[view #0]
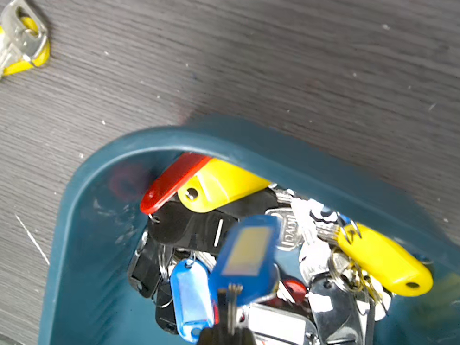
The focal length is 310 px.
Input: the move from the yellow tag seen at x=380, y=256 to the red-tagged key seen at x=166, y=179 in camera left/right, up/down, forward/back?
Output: 0.092 meters to the left / 0.032 meters up / 0.007 meters back
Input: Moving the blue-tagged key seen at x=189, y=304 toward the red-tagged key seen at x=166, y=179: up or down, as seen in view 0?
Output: Up
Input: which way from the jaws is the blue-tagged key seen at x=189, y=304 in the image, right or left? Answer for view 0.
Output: Left
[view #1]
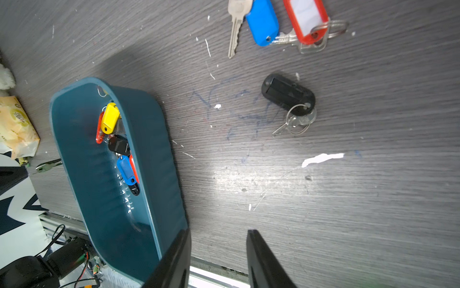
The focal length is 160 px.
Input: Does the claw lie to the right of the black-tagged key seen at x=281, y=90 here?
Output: No
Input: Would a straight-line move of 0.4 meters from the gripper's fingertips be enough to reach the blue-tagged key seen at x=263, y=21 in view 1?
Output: Yes
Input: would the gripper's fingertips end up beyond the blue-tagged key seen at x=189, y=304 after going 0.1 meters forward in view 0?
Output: Yes
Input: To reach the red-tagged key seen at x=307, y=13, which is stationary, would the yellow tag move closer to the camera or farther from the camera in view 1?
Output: Closer
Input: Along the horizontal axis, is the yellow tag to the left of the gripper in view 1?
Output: Yes
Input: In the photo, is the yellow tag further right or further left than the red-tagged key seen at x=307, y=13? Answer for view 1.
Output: Left
